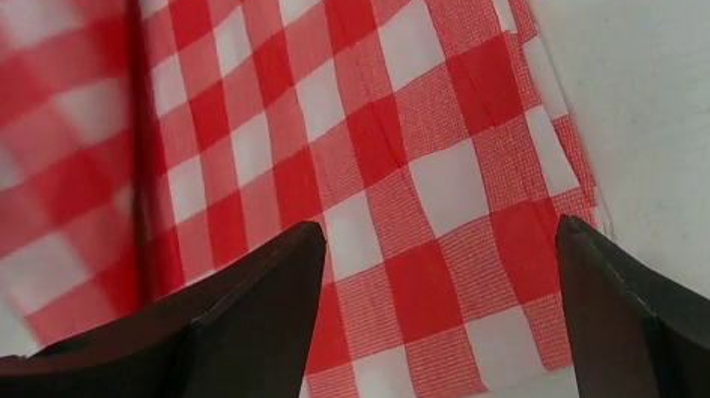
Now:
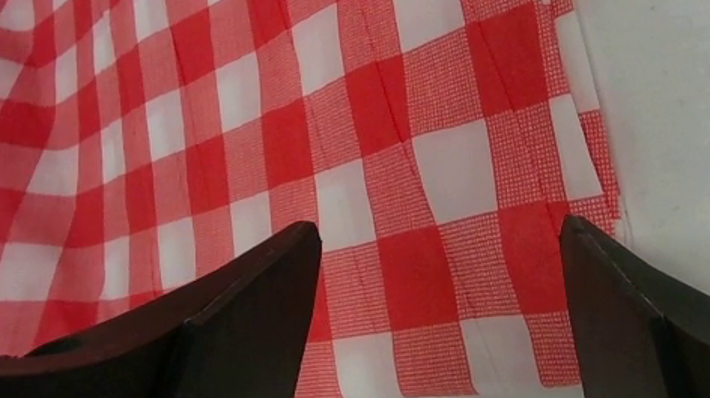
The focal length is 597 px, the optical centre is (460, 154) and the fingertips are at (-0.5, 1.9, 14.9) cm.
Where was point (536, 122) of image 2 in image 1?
[516, 133]
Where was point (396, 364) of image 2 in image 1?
[411, 374]
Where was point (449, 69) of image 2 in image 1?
[435, 100]
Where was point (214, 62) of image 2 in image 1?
[228, 126]
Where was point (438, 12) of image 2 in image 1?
[421, 53]
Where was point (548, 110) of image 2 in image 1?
[525, 121]
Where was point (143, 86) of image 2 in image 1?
[165, 157]
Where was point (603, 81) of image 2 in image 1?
[570, 92]
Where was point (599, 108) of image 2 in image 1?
[568, 114]
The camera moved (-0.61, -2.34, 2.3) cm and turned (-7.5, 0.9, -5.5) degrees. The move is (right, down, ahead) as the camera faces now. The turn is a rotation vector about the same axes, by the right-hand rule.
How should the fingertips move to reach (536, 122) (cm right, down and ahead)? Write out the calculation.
Same point in image 1: (516, 133)
Lens distortion: small
Corrected for the turn = (516, 133) rotated by (7.5, -0.9, 5.5) degrees = (513, 59)
Disparity in y = 59 - 122 = -63 px
Pixels from centre = 59 - 154 = -95 px
Depth = (focal length · move down - pixels from centre · move ahead) / disparity = (597 · (-2.34) - (-95) · 2.3) / (-63) = (-1396.98 - (-218.5)) / (-63) = -1178.48 / (-63) = 18.7 cm
Right of the camera = (x - centre x) · depth / focal length = (536 - 460) · 18.7 / 597 = 2.4 cm
Down from the camera = (y - centre y) · depth / focal length = (122 - 154) · 18.7 / 597 = -1.0 cm
Offset = (right, down, depth) - fingertips = (2.4, -1.0, 18.7) - (-0.5, 1.9, 14.9) = (2.9, -2.9, 3.8) cm
Between the fingers? no
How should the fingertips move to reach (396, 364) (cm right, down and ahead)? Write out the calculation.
Same point in image 1: (411, 374)
Lens distortion: small
Corrected for the turn = (411, 374) rotated by (7.5, -0.9, 5.5) degrees = (387, 283)
Disparity in y = 283 - 364 = -81 px
Pixels from centre = 283 - 154 = 129 px
Depth = (focal length · move down - pixels from centre · move ahead) / disparity = (597 · (-2.34) - 129 · 2.3) / (-81) = (-1396.98 - 296.7) / (-81) = -1693.68 / (-81) = 20.9 cm
Right of the camera = (x - centre x) · depth / focal length = (396 - 460) · 20.9 / 597 = -2.2 cm
Down from the camera = (y - centre y) · depth / focal length = (364 - 154) · 20.9 / 597 = 7.4 cm
Offset = (right, down, depth) - fingertips = (-2.2, 7.4, 20.9) - (-0.5, 1.9, 14.9) = (-1.7, 5.5, 6.0) cm
Between the fingers? no
